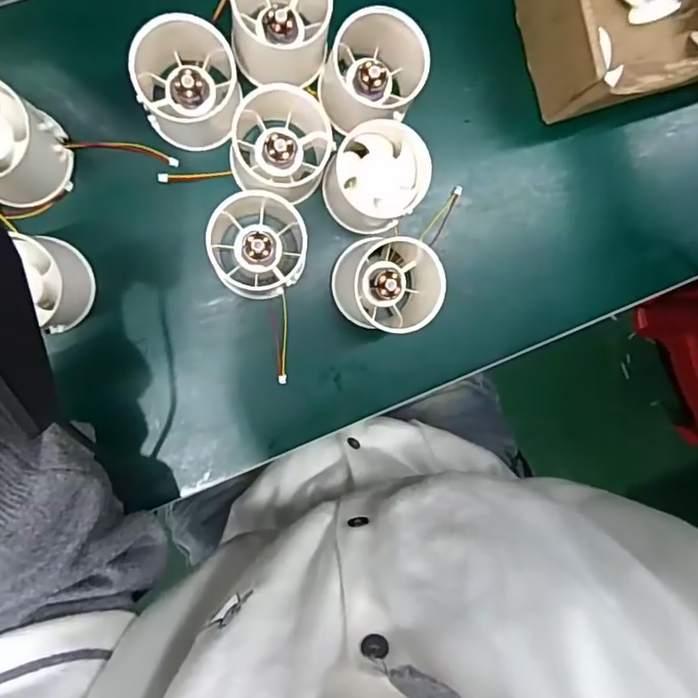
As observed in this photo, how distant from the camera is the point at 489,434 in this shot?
57.6cm

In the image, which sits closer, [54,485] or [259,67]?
[54,485]

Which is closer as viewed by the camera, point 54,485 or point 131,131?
point 54,485

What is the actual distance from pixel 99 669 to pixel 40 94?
0.301 m

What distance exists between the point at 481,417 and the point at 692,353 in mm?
739

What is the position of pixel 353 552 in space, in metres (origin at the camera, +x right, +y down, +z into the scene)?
(0.003, 0.111, 0.304)

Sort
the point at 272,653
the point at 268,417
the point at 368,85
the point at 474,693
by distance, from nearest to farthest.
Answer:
the point at 474,693 < the point at 272,653 < the point at 368,85 < the point at 268,417

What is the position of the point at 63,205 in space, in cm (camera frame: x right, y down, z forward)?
(-16.4, -8.3, 32.3)

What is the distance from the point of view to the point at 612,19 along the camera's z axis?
0.359 metres

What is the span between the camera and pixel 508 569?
10.51 inches

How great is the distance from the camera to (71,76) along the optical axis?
1.056 ft

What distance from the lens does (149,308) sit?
336 mm

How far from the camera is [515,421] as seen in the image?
149.5 centimetres

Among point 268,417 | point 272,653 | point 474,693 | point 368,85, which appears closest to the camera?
point 474,693

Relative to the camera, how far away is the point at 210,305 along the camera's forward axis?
0.341 meters

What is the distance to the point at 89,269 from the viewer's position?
0.325 metres

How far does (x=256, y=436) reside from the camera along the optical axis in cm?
35.4

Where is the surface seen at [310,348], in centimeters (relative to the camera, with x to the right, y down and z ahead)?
(-2.4, 0.0, 35.1)

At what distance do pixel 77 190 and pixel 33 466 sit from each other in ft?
0.562

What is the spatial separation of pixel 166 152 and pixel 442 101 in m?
0.176

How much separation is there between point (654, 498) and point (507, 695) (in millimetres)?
1231

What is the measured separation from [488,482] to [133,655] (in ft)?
0.699
